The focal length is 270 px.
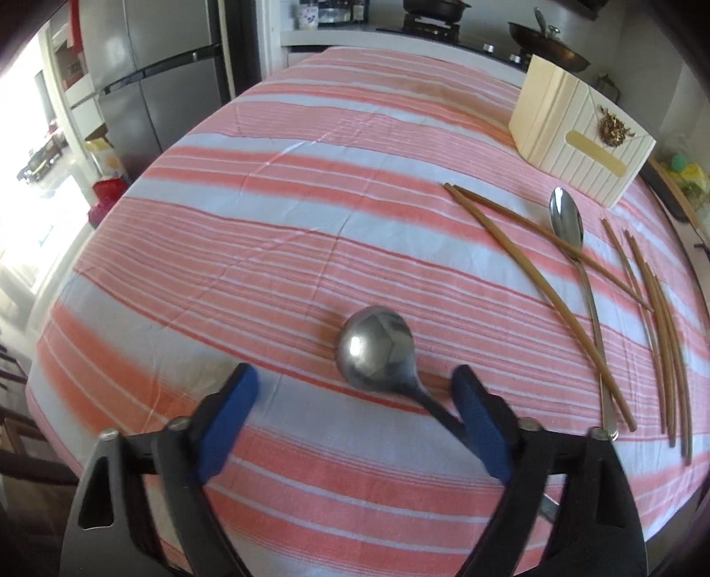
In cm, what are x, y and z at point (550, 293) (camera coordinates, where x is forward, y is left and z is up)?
(14.3, -12.7, 0.0)

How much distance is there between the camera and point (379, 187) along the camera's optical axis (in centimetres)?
18.2

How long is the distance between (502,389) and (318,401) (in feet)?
0.291

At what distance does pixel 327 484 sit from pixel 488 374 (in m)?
0.090

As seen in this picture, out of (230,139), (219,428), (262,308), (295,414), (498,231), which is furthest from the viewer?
(230,139)

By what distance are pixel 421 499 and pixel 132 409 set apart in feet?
0.472

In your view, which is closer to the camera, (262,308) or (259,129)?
(262,308)

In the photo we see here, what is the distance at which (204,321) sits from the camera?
0.410ft

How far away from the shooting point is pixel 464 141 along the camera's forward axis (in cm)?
23.5

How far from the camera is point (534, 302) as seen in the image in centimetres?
14.2

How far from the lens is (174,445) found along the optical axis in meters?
0.056

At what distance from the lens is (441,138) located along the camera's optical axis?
231 mm

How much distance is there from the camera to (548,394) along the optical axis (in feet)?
0.371

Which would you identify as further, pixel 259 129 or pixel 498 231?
pixel 259 129

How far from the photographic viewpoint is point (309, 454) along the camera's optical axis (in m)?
0.098

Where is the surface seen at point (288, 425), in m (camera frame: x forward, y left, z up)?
(0.104, 0.027, -0.055)

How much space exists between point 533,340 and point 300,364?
12.6cm

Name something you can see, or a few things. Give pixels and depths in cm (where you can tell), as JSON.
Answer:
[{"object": "steel spoon", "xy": [377, 346], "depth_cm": 10.2}, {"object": "cream utensil box", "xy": [577, 132]}]
